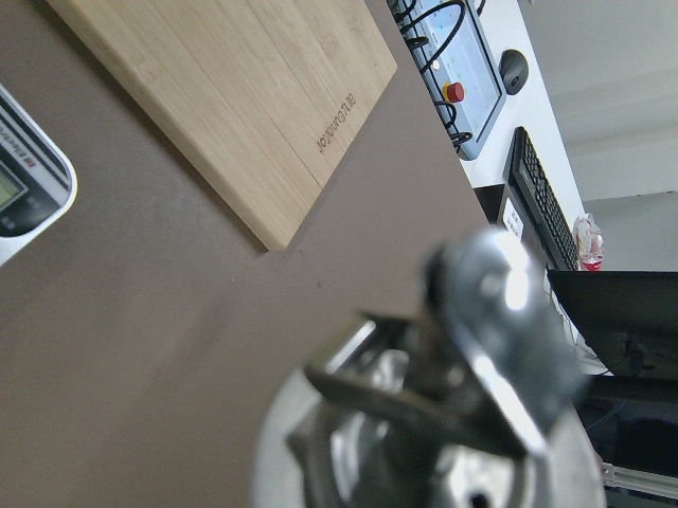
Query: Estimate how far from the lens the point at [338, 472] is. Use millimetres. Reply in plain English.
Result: 203 mm or so.
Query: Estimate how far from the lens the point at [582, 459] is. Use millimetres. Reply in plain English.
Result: 227 mm or so.
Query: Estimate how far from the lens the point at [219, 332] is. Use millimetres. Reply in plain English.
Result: 321 mm or so.
